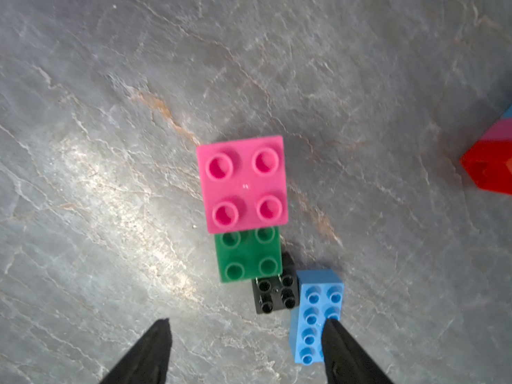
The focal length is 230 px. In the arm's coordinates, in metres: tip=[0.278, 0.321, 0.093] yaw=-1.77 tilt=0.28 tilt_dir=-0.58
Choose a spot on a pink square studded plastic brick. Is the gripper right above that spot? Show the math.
Pink square studded plastic brick: pixel (241, 166)
Where the gripper would land: (234, 251)
Error right in the picture ≈ -0.003 m
Error up in the picture ≈ 0.064 m
Picture right, in the arm's axes = (cos(yaw), sin(yaw)) = (cos(-1.77), sin(-1.77)) = (-0.198, -0.980)
Picture up, in the arm's axes = (-sin(yaw), cos(yaw)) = (0.980, -0.198)
Move = error right × picture right + error up × picture up = -0.003 × (-0.198, -0.980) + 0.064 × (0.980, -0.198) = (0.063, -0.010) m
Target = tip + move = (0.278, 0.321) + (0.063, -0.010) = (0.341, 0.311) m
Length of the move = √(0.063² + (-0.010)²) = 0.064 m
Lined up (within 0.02 m)? 0.064 ≥ 0.02, so no
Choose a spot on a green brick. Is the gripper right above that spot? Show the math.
Green brick: pixel (248, 250)
Where the gripper would land: (234, 251)
Error right in the picture ≈ 0.003 m
Error up in the picture ≈ 0.026 m
Picture right, in the arm's axes = (cos(yaw), sin(yaw)) = (cos(-1.77), sin(-1.77)) = (-0.198, -0.980)
Picture up, in the arm's axes = (-sin(yaw), cos(yaw)) = (0.980, -0.198)
Move = error right × picture right + error up × picture up = 0.003 × (-0.198, -0.980) + 0.026 × (0.980, -0.198) = (0.025, -0.008) m
Target = tip + move = (0.278, 0.321) + (0.025, -0.008) = (0.303, 0.313) m
Length of the move = √(0.025² + (-0.008)²) = 0.026 m
Lined up (within 0.02 m)? 0.026 ≥ 0.02, so no
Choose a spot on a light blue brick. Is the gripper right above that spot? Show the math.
Light blue brick: pixel (322, 286)
Where the gripper would land: (234, 251)
Error right in the picture ≈ 0.061 m
Error up in the picture ≈ -0.019 m
Picture right, in the arm's axes = (cos(yaw), sin(yaw)) = (cos(-1.77), sin(-1.77)) = (-0.198, -0.980)
Picture up, in the arm's axes = (-sin(yaw), cos(yaw)) = (0.980, -0.198)
Move = error right × picture right + error up × picture up = 0.061 × (-0.198, -0.980) + (-0.019) × (0.980, -0.198) = (-0.031, -0.056) m
Target = tip + move = (0.278, 0.321) + (-0.031, -0.056) = (0.247, 0.265) m
Length of the move = √((-0.031)² + (-0.056)²) = 0.064 m
Lined up (within 0.02 m)? 0.064 ≥ 0.02, so no
